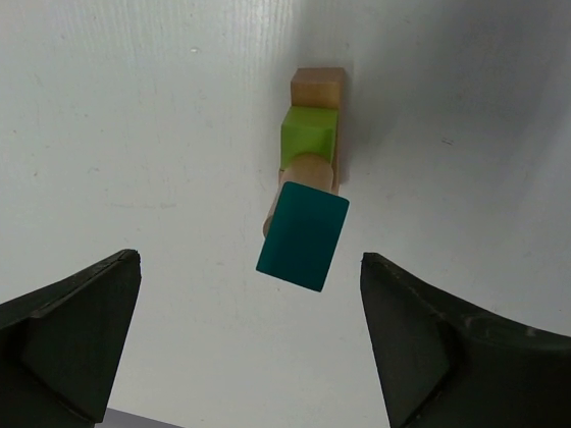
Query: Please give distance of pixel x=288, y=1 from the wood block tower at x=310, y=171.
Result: 9.2 cm
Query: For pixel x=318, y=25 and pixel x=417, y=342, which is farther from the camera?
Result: pixel x=318, y=25
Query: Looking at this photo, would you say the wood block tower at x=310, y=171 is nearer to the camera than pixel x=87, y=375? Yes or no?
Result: no
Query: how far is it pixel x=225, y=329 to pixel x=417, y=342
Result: 30.7 cm
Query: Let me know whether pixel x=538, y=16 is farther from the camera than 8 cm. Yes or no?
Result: yes
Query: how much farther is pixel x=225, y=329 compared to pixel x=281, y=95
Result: 14.5 cm
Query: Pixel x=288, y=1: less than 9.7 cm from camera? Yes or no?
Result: no
